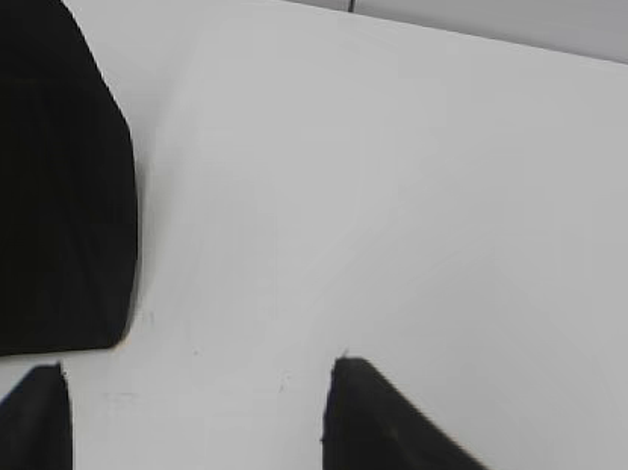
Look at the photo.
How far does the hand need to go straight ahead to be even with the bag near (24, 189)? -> approx. 26 cm
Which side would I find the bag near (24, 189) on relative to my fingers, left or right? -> left
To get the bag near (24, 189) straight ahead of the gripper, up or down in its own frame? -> down
